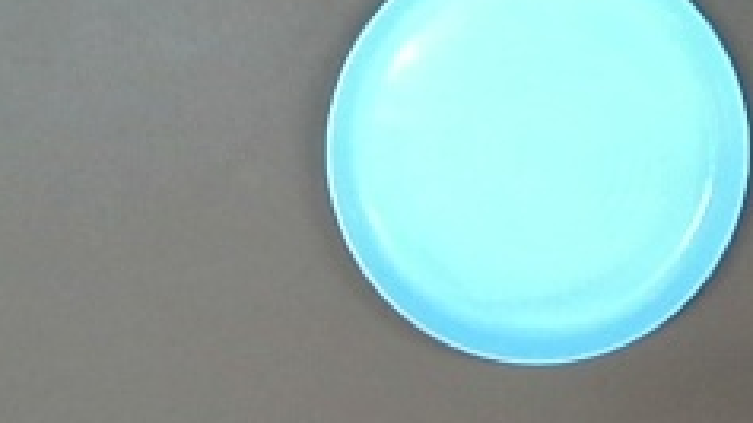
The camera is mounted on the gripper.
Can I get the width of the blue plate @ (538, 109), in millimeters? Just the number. 186
